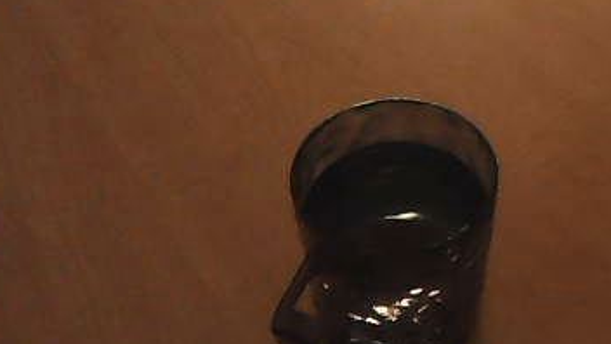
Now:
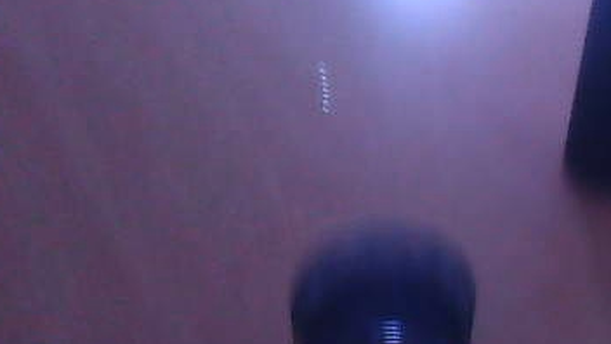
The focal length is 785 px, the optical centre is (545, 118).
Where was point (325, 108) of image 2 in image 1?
out of view
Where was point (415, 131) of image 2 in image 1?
out of view
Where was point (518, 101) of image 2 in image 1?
out of view
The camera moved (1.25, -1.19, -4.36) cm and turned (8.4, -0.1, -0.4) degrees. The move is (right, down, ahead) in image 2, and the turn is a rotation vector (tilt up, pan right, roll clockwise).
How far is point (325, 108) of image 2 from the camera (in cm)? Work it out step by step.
Match in image 1: out of view, so can't triangulate
Estimated depth: about 58.9 cm
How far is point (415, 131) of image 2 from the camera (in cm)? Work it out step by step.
Match in image 1: out of view, so can't triangulate
Estimated depth: about 58.2 cm
